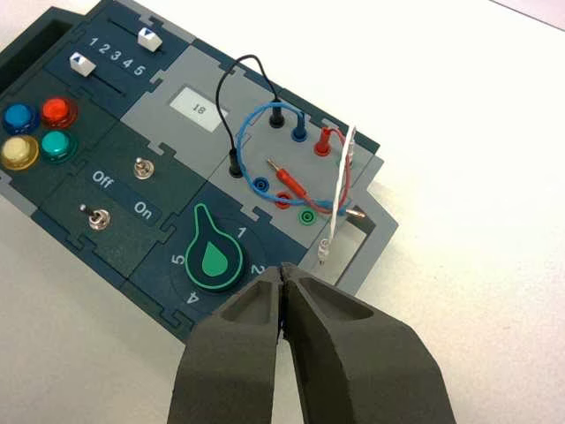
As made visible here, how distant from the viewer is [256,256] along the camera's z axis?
11.32 inches

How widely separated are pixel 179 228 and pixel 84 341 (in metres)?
0.166

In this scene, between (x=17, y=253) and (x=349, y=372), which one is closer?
(x=349, y=372)

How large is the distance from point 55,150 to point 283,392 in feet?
0.956

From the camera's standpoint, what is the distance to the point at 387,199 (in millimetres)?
395

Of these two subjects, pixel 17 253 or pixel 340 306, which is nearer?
pixel 340 306

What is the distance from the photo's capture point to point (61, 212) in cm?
29.5

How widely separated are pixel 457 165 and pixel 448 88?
0.095 meters

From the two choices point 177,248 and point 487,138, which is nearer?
point 177,248

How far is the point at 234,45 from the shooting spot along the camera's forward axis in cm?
45.0

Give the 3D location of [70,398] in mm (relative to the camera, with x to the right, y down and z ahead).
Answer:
(-197, 173, 334)

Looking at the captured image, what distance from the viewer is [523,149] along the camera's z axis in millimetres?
414

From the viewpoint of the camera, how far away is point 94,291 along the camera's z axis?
1.192ft

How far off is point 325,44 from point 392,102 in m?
0.108

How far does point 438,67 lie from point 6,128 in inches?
17.83

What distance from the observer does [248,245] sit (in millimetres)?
290

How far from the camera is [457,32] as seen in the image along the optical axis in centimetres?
45.9

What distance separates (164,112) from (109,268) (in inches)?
5.55

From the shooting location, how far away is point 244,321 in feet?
0.289

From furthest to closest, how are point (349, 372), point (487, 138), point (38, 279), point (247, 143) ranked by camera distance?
point (487, 138)
point (38, 279)
point (247, 143)
point (349, 372)

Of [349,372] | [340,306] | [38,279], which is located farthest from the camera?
[38,279]

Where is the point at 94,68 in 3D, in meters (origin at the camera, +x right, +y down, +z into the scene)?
(-0.175, -0.134, 0.336)

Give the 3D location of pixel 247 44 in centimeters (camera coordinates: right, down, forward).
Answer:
(-4.3, -20.3, 45.1)
